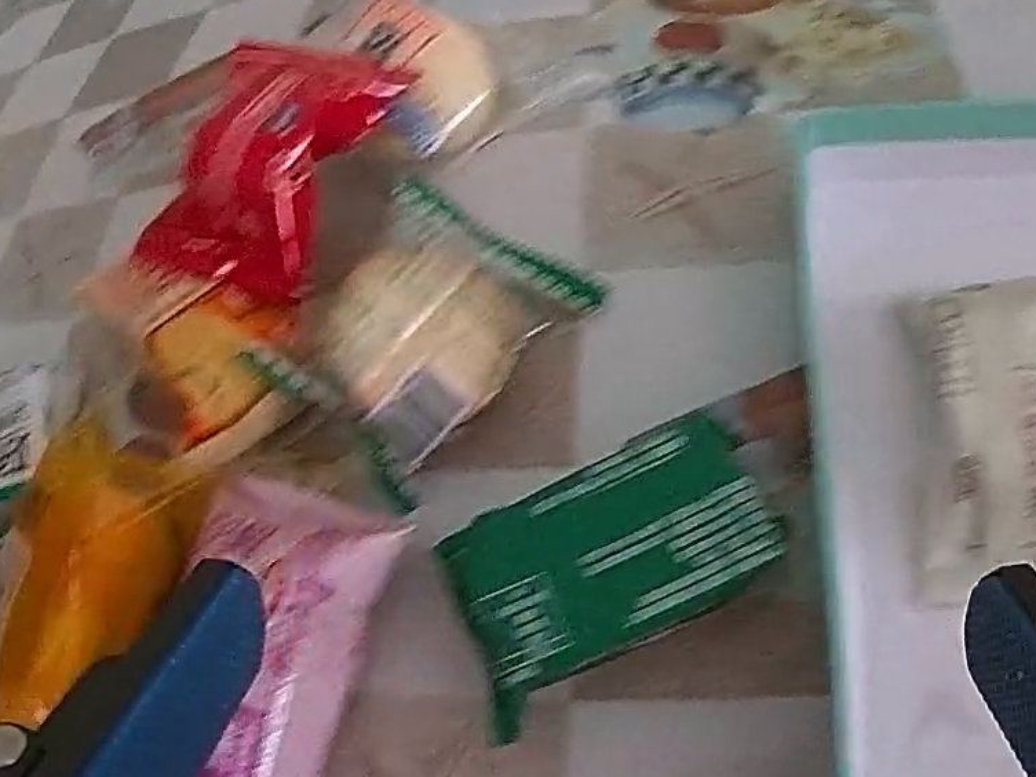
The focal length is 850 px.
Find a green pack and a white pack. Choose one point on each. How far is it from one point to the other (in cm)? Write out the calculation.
Green pack: at (613, 569), depth ≈ 17.9 cm
White pack: at (1027, 436), depth ≈ 18.2 cm
Difference in the image plane ≈ 10.2 cm
Depth difference = 18.2 - 17.9 = 0.3 cm
Total distance = √(difference in the image plane² + depth difference²) = √(10.2² + 0.3²) = 10.2 cm
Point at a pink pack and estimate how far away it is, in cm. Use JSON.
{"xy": [283, 671], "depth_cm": 17.0}
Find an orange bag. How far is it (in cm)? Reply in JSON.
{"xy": [84, 560], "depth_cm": 18.1}
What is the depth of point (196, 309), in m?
0.227
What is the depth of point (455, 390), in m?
0.216
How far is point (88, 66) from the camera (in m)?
0.374
